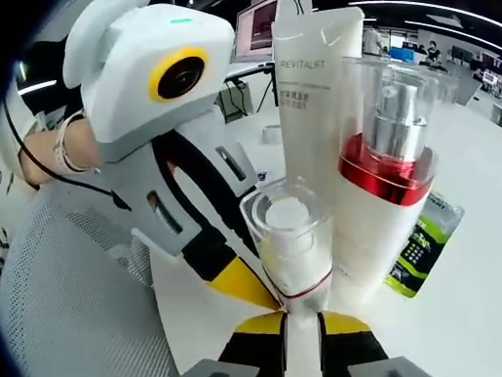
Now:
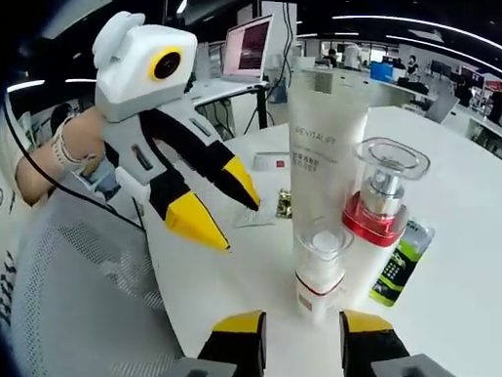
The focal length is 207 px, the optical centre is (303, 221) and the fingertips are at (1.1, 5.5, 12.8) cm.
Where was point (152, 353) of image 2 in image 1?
[143, 333]
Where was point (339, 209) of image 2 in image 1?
[336, 154]
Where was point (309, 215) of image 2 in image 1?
[303, 169]
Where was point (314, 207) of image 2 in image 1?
[307, 155]
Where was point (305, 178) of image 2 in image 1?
[295, 119]
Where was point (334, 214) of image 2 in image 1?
[330, 162]
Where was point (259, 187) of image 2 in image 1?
[267, 161]
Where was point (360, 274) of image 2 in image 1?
[371, 248]
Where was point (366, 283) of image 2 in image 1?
[384, 262]
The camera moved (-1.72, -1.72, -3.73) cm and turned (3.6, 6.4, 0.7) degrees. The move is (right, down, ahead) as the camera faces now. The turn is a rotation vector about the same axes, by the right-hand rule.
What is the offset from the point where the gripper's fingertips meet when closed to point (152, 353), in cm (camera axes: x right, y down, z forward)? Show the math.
Match in image 1: (143, 333)
Lens distortion: too large to triangulate
Estimated depth: about 14.1 cm
Right of the camera: about -16.0 cm
Down from the camera: about 14.0 cm
From the fingertips = (right, down, depth) - fingertips = (-16.0, 14.0, 14.1) - (1.1, 5.5, 12.8) = (-17.1, 8.5, 1.3) cm
Is that point where the fingertips would close? no
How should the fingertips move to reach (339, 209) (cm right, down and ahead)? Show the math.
Match in image 1: (336, 154)
Lens distortion: small
With the camera's turn undone = (336, 154) rotated by (-3.6, -6.4, -0.7) degrees = (312, 169)
Disparity in y = 169 - 209 = -40 px
Pixels from centre = 169 - 221 = -52 px
Depth = (focal length * move down - pixels from centre * move ahead) / disparity = (207 * (-1.72) - (-52) * (-3.73)) / (-40) = (-356.04 - 193.96) / (-40) = -550 / (-40) = 13.8 cm
Right of the camera = (x - centre x) * depth / focal length = (339 - 303) * 13.8 / 207 = 2.4 cm
Down from the camera = (y - centre y) * depth / focal length = (209 - 221) * 13.8 / 207 = -0.8 cm
From the fingertips = (right, down, depth) - fingertips = (2.4, -0.8, 13.8) - (1.1, 5.5, 12.8) = (1.3, -6.3, 1.0) cm
Is that point where the fingertips would close? no
